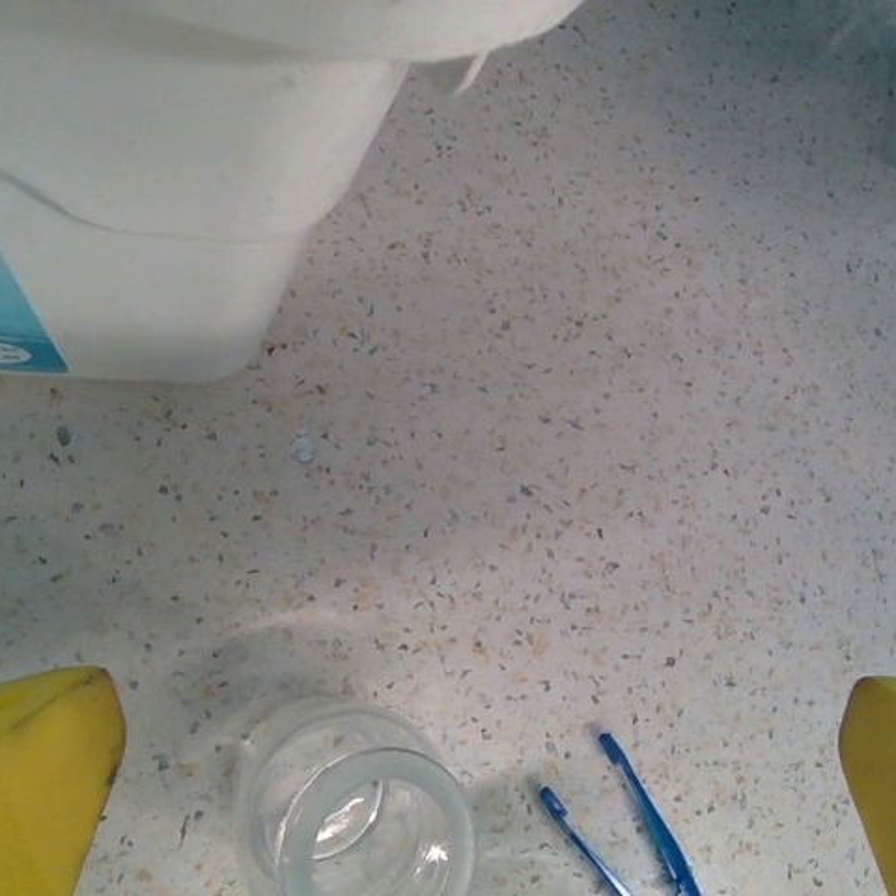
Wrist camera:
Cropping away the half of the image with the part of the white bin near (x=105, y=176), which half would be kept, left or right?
Right.
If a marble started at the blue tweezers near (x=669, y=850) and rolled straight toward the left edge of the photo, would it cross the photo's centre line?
Yes.
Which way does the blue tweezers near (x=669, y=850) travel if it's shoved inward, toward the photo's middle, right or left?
Left.
